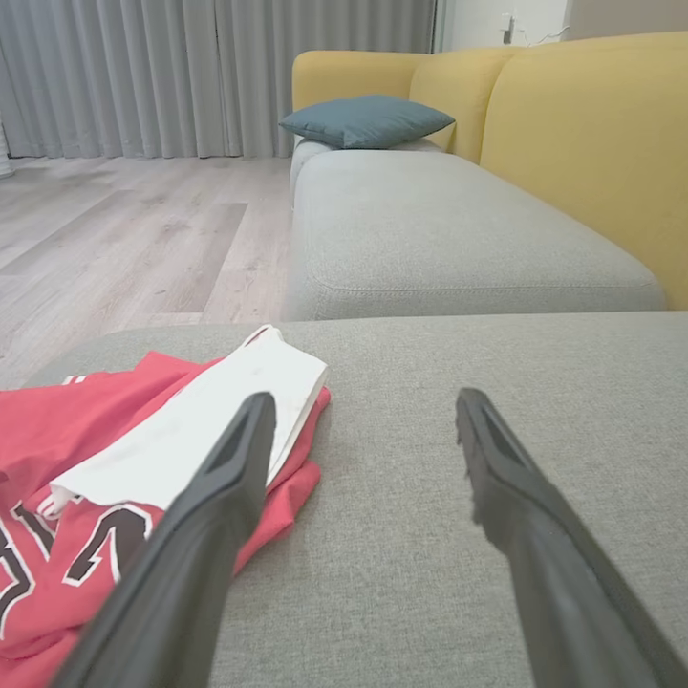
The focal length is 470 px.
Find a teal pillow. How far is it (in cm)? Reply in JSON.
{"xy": [377, 120], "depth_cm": 159.4}
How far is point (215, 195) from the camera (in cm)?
244.1
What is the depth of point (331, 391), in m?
0.350
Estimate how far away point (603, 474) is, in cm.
27.9
